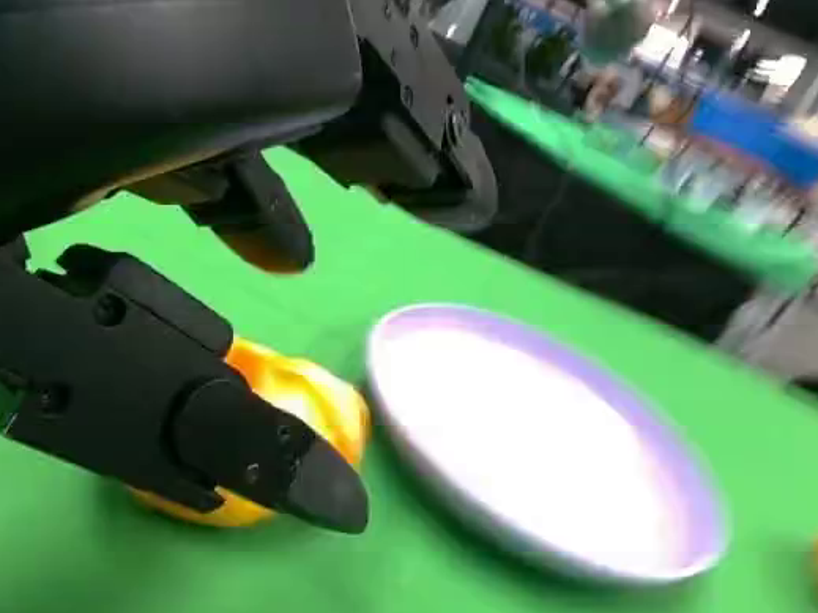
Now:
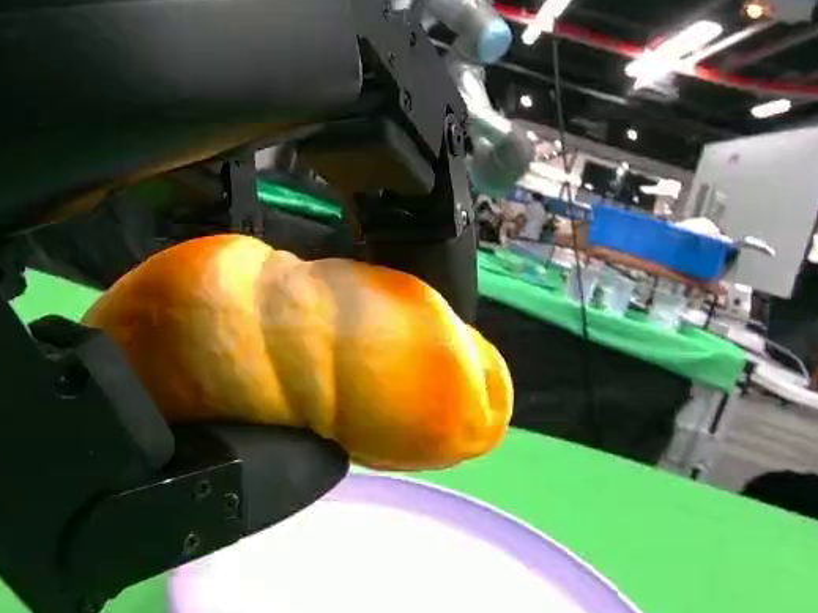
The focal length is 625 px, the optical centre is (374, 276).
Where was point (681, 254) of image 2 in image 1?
[782, 155]
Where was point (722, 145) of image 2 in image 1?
out of view
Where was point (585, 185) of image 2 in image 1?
[695, 50]
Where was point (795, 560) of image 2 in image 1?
[809, 441]
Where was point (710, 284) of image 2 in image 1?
[808, 183]
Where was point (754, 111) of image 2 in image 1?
out of view
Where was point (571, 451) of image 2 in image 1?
[636, 325]
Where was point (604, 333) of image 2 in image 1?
[682, 225]
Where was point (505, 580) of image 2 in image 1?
[577, 411]
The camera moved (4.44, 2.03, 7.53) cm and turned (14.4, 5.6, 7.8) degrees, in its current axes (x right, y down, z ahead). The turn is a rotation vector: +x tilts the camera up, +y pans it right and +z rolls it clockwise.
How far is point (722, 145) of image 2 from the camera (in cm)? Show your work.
In image 1: out of view, so can't triangulate
Depth ~ 143.5 cm
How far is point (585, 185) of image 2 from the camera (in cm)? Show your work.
In image 1: (695, 50)
Lens distortion: small
Without the rotation = (695, 50) rotated by (-14.4, -5.6, -7.8) degrees = (585, 188)
Disparity in y = 188 - 185 = 3 px, too small to triangulate
Depth ~ 564.5 cm
